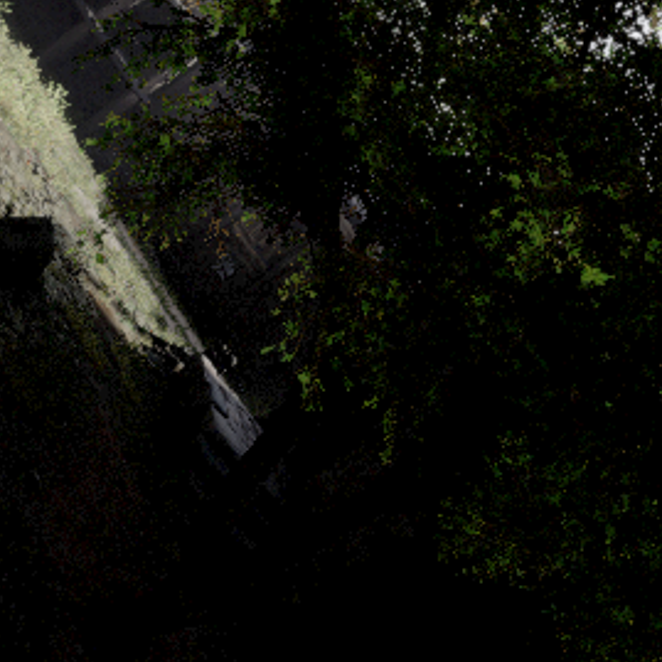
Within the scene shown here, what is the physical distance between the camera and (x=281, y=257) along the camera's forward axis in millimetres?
27672

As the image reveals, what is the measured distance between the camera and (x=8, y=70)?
1736 centimetres

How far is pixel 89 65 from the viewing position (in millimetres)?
24838

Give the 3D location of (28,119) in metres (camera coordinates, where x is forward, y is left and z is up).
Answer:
(15.79, 6.37, 4.43)

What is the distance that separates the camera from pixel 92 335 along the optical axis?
12.6 metres

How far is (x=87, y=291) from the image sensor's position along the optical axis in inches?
555

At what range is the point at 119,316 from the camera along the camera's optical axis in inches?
612

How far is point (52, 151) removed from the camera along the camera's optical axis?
693 inches

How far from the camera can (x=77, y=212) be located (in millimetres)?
16949

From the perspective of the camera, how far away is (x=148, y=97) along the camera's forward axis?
82.4 feet
